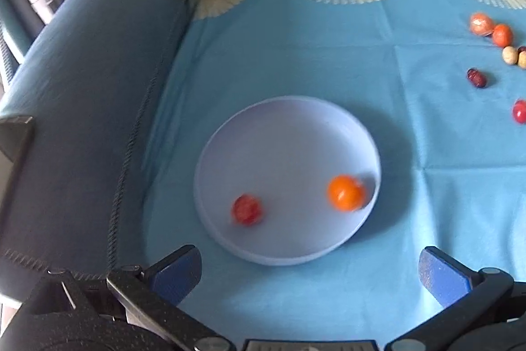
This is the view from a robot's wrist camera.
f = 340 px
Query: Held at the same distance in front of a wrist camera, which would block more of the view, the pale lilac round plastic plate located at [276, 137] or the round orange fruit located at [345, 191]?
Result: The pale lilac round plastic plate.
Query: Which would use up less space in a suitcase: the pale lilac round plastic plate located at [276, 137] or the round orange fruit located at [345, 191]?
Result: The round orange fruit.
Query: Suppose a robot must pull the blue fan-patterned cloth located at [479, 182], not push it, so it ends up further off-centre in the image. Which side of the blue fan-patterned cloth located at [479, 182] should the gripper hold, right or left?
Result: Right.
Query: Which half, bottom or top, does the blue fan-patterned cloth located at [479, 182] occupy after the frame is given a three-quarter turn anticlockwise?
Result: Bottom.
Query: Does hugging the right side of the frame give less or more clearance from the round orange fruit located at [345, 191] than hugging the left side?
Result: Less.
